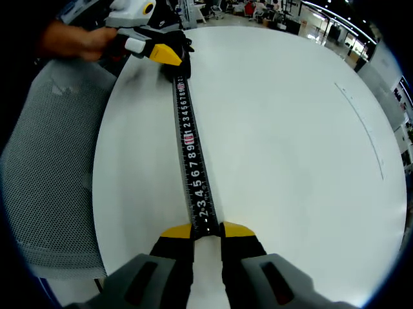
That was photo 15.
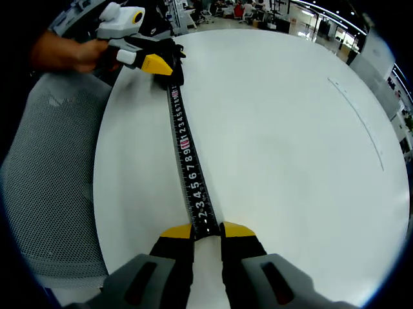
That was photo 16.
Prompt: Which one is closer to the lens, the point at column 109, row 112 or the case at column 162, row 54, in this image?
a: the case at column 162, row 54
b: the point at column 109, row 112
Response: a

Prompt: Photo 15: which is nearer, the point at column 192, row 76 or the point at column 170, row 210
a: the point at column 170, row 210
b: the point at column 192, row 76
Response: a

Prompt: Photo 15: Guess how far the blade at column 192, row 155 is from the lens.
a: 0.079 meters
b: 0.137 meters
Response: b

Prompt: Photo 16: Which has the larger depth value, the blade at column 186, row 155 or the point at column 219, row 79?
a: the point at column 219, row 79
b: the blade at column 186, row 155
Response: a

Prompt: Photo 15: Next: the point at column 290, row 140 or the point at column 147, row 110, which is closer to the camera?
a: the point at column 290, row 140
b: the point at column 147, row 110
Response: a

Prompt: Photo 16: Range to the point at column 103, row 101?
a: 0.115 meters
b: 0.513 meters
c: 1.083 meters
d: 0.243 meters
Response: d

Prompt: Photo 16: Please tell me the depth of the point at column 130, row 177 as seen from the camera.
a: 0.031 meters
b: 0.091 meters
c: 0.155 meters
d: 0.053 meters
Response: c

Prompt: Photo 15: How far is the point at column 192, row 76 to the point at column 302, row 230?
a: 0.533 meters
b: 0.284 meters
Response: b

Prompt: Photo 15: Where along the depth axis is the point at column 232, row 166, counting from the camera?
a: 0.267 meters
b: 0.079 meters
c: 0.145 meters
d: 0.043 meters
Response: c

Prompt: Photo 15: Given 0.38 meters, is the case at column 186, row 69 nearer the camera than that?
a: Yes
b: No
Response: a

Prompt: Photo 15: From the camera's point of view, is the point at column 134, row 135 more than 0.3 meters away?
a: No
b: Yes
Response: a

